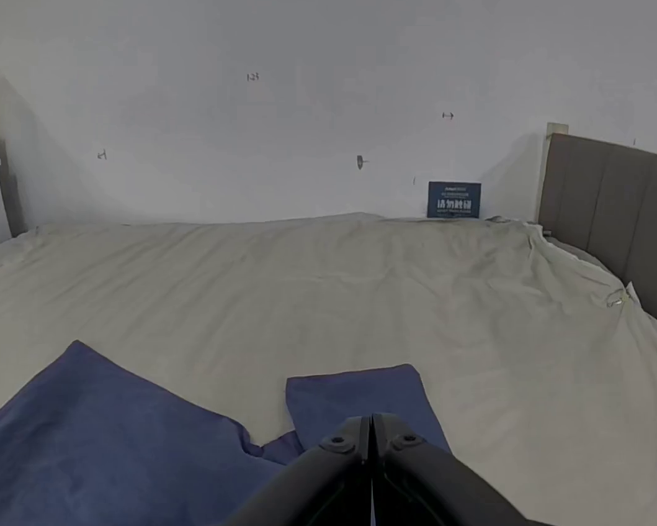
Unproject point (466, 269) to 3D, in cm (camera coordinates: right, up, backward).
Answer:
(28.5, -1.3, -69.3)

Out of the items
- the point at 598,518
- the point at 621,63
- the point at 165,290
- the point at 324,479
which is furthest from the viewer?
the point at 621,63

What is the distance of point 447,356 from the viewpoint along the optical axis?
0.462 m

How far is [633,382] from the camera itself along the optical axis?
0.336 m

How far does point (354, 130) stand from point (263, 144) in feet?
0.961

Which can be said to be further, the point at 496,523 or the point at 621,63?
the point at 621,63

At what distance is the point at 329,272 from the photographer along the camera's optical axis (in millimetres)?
732

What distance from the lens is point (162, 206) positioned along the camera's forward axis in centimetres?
121.1

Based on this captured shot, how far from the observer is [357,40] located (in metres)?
0.928

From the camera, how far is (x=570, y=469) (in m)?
0.268

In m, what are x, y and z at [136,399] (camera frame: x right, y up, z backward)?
(-0.261, -0.178, -0.407)

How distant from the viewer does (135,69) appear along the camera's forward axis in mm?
1020

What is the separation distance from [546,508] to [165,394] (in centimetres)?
46.1

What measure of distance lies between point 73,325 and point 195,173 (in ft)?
2.372

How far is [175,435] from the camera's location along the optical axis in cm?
36.1

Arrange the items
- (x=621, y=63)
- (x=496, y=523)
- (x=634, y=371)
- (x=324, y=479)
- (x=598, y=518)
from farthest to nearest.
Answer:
(x=621, y=63) > (x=634, y=371) > (x=598, y=518) > (x=324, y=479) > (x=496, y=523)

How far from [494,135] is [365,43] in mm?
495

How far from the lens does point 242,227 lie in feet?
3.472

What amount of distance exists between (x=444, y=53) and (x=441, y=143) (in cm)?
28.6

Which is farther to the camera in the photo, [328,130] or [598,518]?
[328,130]

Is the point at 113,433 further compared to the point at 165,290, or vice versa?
the point at 165,290

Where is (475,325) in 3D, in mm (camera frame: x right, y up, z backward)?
(230, -100, -516)

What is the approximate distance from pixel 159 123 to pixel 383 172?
2.611 ft
